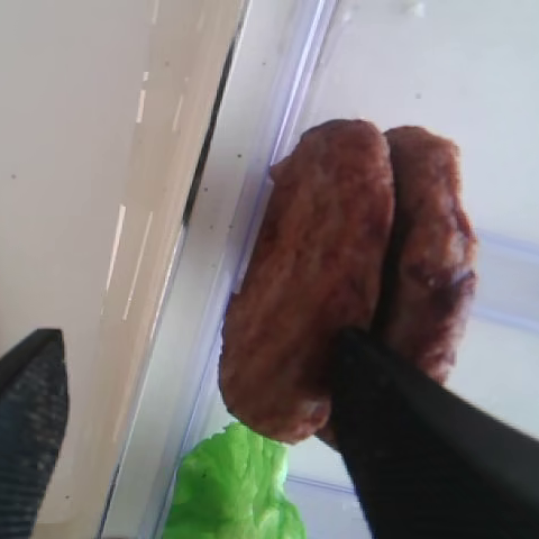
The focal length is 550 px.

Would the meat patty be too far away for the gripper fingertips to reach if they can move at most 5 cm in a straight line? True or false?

false

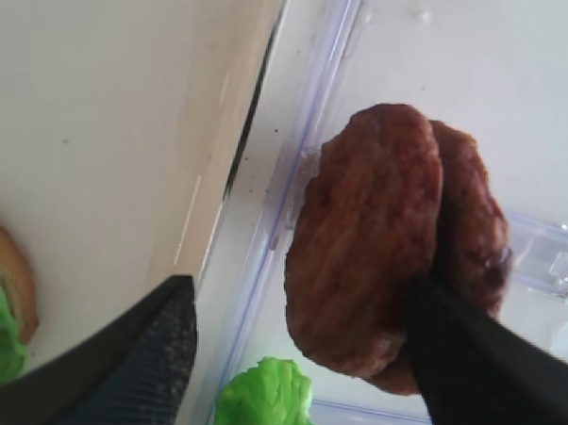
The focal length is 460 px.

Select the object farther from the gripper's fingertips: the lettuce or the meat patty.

the lettuce

